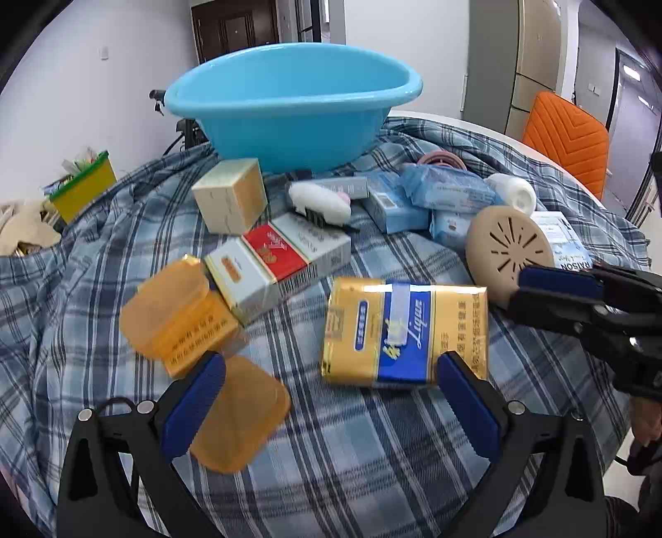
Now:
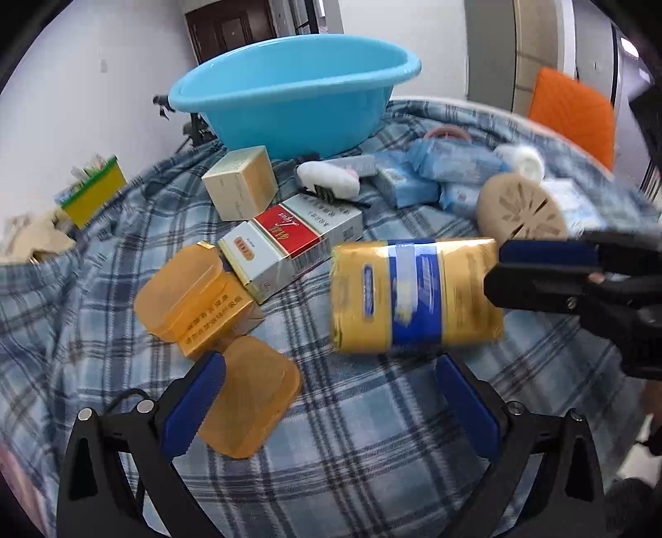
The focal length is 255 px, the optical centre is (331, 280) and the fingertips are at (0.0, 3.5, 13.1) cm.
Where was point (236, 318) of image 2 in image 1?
[222, 340]
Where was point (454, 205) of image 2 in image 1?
[443, 235]
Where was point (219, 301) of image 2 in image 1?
[204, 322]
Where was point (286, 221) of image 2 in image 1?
[275, 243]
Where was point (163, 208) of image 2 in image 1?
[151, 214]
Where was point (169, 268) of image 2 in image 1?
[155, 282]
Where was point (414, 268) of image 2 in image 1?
[407, 306]
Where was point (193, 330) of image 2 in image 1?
[178, 350]
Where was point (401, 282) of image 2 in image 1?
[393, 318]
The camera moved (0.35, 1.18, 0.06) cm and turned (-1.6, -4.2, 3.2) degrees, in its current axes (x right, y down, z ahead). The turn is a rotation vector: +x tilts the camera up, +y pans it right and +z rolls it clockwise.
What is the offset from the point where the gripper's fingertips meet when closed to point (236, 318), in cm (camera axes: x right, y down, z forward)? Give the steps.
Same point in image 1: (222, 340)
Lens distortion: too large to triangulate
Depth ≈ 13.3 cm
Right of the camera ≈ -5.2 cm
Down from the camera ≈ 2.1 cm
Offset = (right, down, depth) - fingertips = (-5.2, 2.1, 13.3) - (0.0, 3.5, 13.1) = (-5.2, -1.4, 0.2) cm
Would the fingertips close on that exact spot? no
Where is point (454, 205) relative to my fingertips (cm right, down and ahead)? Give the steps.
Same point in image 1: (443, 235)
Lens distortion: too large to triangulate
Depth ≈ 16.7 cm
Right of the camera ≈ 9.1 cm
Down from the camera ≈ -5.5 cm
Offset = (right, down, depth) - fingertips = (9.1, -5.5, 16.7) - (0.0, 3.5, 13.1) = (9.1, -9.0, 3.6) cm
Would the fingertips close on that exact spot? no
